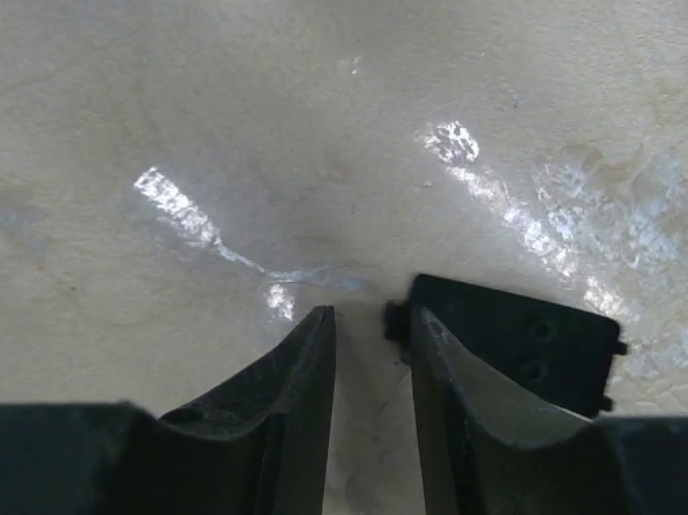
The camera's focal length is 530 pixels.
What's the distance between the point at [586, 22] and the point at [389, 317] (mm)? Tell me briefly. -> Straight line: 100 mm.
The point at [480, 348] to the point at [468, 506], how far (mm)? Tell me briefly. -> 98 mm
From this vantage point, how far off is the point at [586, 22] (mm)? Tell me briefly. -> Roughly 142 mm.
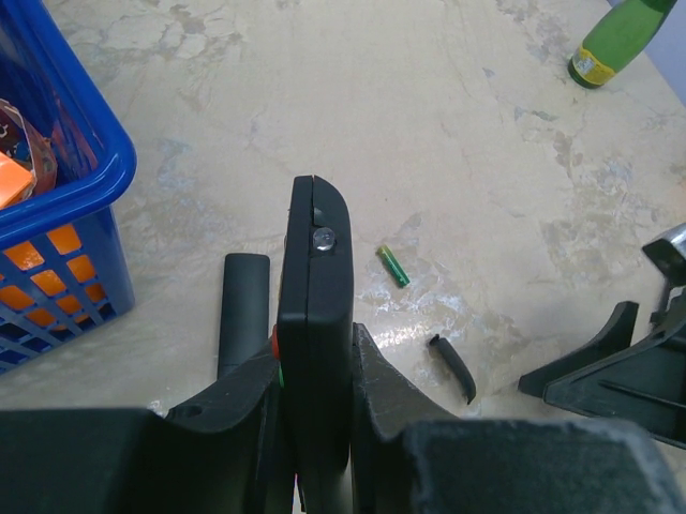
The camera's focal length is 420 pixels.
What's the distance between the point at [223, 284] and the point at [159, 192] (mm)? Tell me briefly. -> Straight line: 105 mm.
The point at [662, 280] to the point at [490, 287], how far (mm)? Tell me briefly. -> 235 mm
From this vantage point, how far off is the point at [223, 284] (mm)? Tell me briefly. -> Roughly 352 mm.
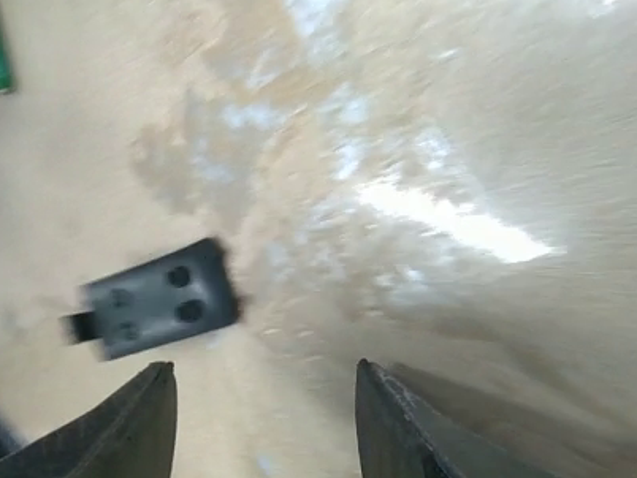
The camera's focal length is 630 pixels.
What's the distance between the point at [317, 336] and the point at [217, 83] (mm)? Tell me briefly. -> Straight line: 75 mm.
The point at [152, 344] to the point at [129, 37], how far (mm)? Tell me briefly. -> 98 mm
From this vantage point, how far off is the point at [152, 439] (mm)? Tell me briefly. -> Roughly 115 mm.
